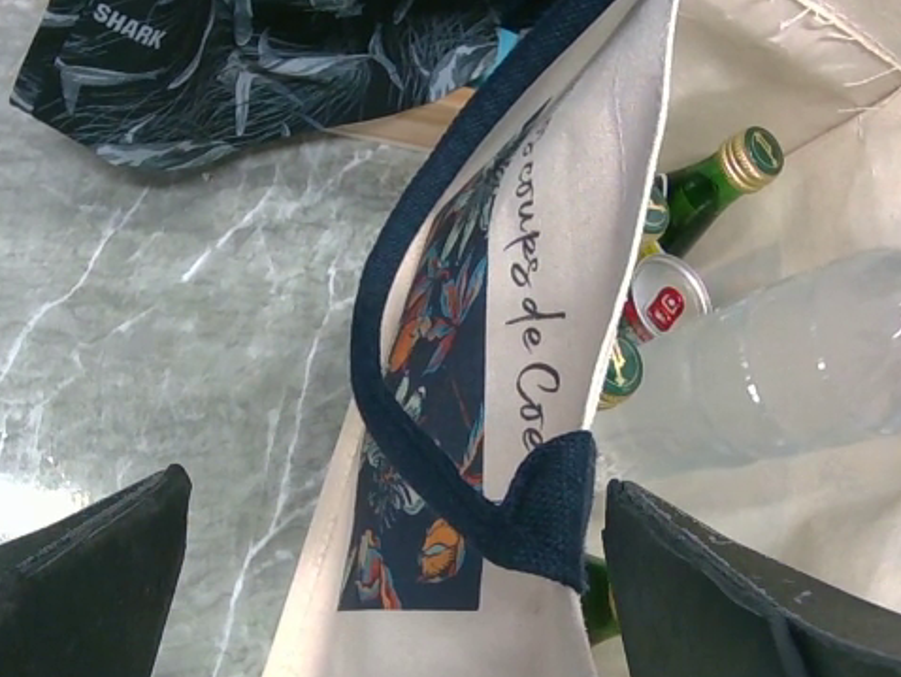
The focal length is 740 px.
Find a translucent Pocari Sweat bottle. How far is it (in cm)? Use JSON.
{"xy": [860, 347], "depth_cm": 24.0}
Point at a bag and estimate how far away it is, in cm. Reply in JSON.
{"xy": [432, 655], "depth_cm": 26.1}
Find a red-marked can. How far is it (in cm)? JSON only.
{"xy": [666, 297], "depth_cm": 36.1}
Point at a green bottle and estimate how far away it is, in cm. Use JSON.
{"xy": [747, 163], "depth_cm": 33.5}
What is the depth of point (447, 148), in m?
0.29
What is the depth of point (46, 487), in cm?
34.3
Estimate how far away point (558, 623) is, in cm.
17.1
